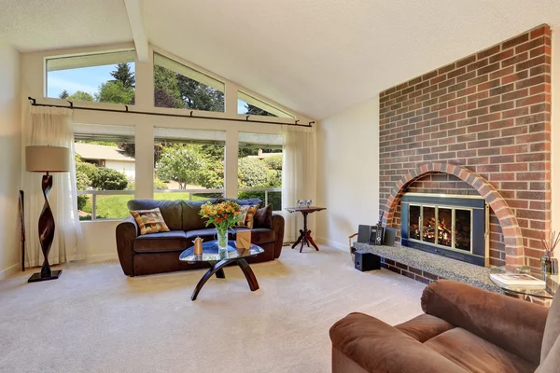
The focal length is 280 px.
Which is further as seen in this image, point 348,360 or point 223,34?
point 223,34

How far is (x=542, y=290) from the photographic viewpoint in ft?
5.89

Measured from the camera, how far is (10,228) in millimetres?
3510

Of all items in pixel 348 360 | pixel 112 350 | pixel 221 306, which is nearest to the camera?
pixel 348 360

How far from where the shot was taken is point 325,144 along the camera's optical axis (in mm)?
5066

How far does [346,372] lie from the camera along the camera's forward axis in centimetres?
105

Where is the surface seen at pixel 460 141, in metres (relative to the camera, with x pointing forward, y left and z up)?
(2.78, -1.80, 0.45)

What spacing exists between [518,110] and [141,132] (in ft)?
14.9

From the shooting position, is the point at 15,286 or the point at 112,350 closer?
the point at 112,350

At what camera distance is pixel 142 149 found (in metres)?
4.28

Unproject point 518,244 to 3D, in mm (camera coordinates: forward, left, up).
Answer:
(2279, -1945, -476)

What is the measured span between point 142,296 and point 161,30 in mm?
3390

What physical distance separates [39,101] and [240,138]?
2.83 metres

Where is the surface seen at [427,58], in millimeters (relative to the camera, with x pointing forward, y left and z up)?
(2826, -1486, 1298)

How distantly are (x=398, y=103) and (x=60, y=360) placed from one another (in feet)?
13.1

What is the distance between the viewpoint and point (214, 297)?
269 cm

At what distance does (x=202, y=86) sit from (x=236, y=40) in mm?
1447

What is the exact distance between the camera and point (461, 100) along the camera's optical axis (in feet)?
9.11

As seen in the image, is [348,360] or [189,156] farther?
[189,156]

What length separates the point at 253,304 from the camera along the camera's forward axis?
2529 mm

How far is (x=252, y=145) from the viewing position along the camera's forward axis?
5055mm

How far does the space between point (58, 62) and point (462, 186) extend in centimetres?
545

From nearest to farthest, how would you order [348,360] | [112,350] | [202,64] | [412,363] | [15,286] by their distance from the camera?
[412,363], [348,360], [112,350], [15,286], [202,64]
